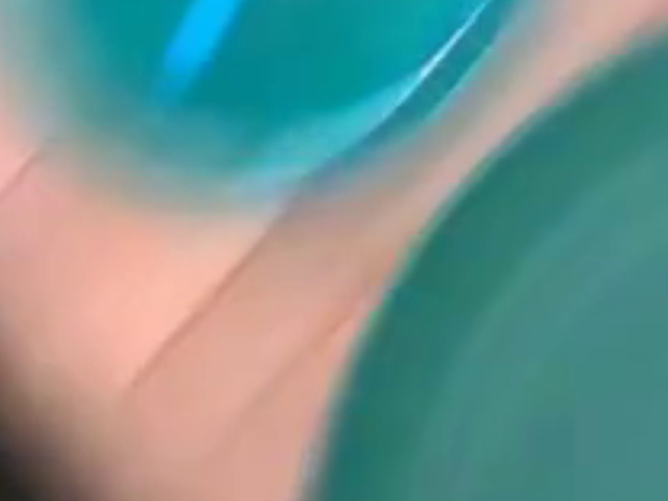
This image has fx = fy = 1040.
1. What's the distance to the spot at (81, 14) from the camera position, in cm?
Approx. 28.8 cm.
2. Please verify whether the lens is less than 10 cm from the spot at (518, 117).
No.
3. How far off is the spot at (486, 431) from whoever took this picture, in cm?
Approx. 22.2 cm.
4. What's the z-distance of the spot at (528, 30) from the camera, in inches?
Approx. 9.7 in.
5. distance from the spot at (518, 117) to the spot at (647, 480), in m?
Approx. 0.089 m.
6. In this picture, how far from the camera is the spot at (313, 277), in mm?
Approx. 256 mm.
